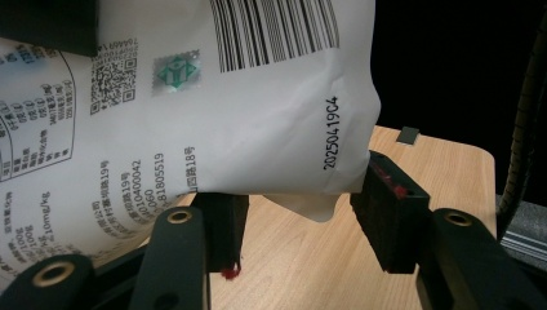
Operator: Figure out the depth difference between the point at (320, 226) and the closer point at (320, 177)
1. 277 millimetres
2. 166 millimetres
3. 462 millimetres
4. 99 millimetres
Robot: 2
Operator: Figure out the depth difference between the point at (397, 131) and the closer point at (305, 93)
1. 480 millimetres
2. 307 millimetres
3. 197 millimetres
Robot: 2
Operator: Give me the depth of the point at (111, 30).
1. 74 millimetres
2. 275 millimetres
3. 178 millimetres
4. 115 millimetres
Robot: 1
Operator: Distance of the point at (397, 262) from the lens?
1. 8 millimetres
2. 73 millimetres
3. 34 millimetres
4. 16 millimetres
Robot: 2
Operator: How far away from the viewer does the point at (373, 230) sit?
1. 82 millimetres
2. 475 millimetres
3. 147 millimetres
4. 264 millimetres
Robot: 1
